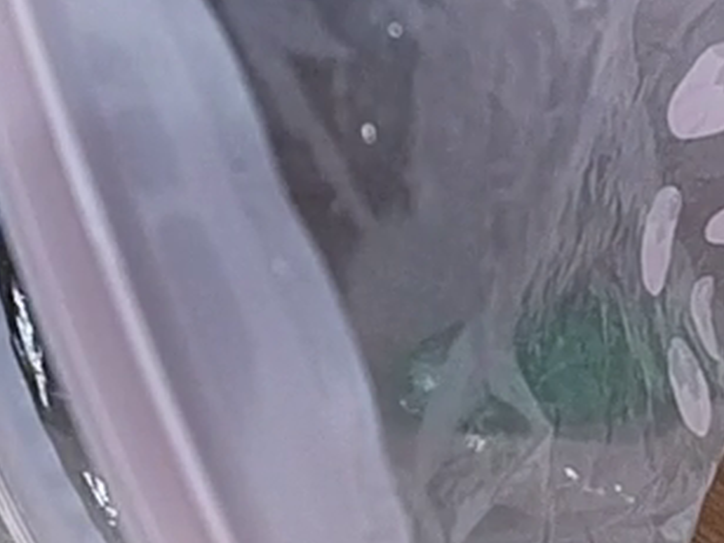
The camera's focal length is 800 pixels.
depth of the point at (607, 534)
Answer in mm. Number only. 307
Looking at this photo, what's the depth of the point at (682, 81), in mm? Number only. 328
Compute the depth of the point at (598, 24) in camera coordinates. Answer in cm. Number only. 31.4
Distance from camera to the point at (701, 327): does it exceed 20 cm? yes
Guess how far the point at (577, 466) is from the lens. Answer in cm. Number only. 30.2
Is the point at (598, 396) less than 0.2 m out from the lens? no
